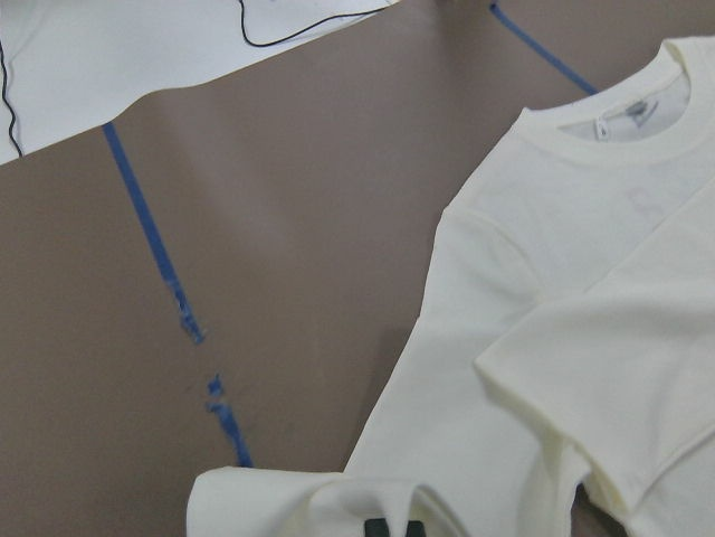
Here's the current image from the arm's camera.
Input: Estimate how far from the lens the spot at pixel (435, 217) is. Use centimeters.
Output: Around 40.9 centimetres
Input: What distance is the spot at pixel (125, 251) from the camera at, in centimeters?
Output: Around 40.9 centimetres
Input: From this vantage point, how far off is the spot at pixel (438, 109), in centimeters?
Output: Around 47.2 centimetres
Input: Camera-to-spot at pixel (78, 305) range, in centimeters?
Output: Around 38.5 centimetres
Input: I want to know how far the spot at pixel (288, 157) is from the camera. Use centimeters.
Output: Around 45.2 centimetres
